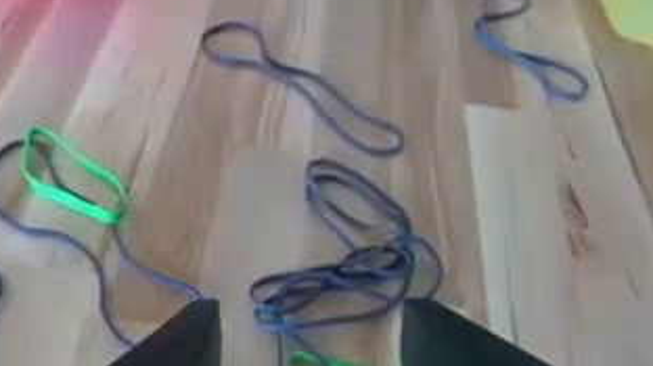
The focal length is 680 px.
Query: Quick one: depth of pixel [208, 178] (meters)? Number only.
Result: 0.345
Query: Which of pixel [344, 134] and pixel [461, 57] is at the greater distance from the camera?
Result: pixel [461, 57]
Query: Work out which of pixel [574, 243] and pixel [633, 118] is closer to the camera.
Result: pixel [574, 243]
